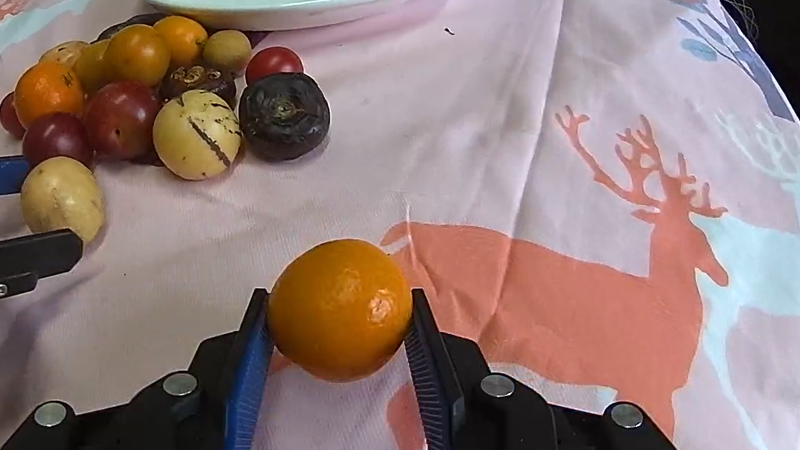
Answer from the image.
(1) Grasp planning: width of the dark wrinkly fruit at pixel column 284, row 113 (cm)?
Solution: 4.0 cm
